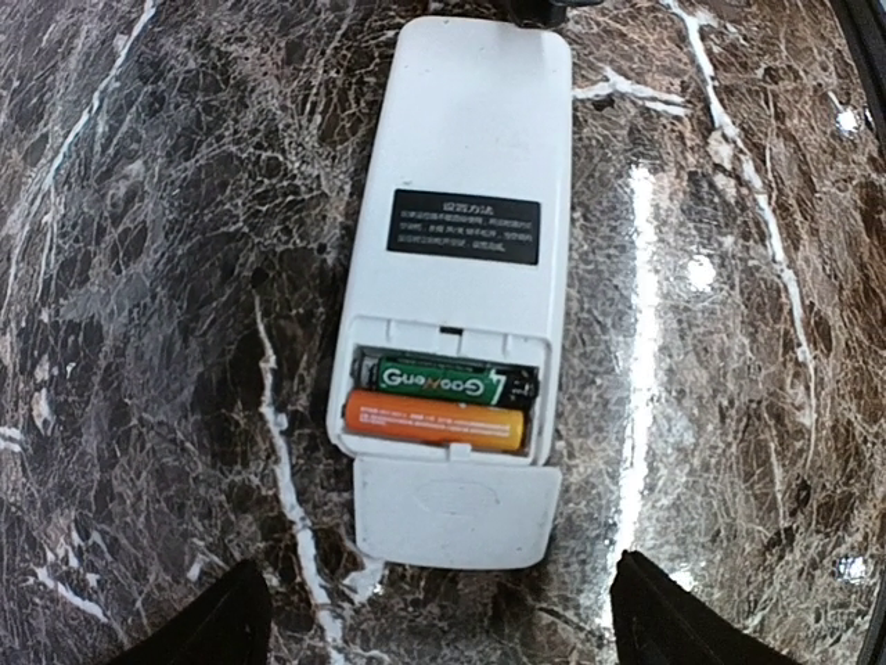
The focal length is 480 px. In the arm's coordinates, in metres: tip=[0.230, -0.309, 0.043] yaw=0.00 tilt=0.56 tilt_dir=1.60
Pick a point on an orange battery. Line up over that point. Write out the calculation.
Orange battery: at (395, 416)
Where the gripper would land: (443, 556)
Gap right in the image ~ -0.011 m
Gap up in the image ~ 0.037 m
Image right, in the arm's axes = (cos(yaw), sin(yaw)) = (cos(0.00), sin(0.00)) = (1.000, 0.000)
Image up, in the arm's axes = (-sin(yaw), cos(yaw)) = (0.000, 1.000)
Move = gap right * image right + gap up * image up = -0.011 * (1.000, 0.000) + 0.037 * (0.000, 1.000) = (-0.011, 0.037) m
New position = tip + move = (0.230, -0.309) + (-0.011, 0.037) = (0.219, -0.272) m
Distance to move = sqrt((-0.011)**2 + 0.037**2) = 0.039 m
Lined up already (within 0.02 m)? 0.039 >= 0.02, so no
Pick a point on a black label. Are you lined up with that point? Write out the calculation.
Black label: at (445, 225)
Where the gripper would land: (443, 556)
Gap right in the image ~ 0.002 m
Gap up in the image ~ 0.083 m
Image right, in the arm's axes = (cos(yaw), sin(yaw)) = (cos(0.00), sin(0.00)) = (1.000, 0.000)
Image up, in the arm's axes = (-sin(yaw), cos(yaw)) = (0.000, 1.000)
Move = gap right * image right + gap up * image up = 0.002 * (1.000, 0.000) + 0.083 * (0.000, 1.000) = (0.002, 0.083) m
New position = tip + move = (0.230, -0.309) + (0.002, 0.083) = (0.232, -0.226) m
Distance to move = sqrt(0.002**2 + 0.083**2) = 0.083 m
Lined up (within 0.02 m)? 0.083 >= 0.02, so no
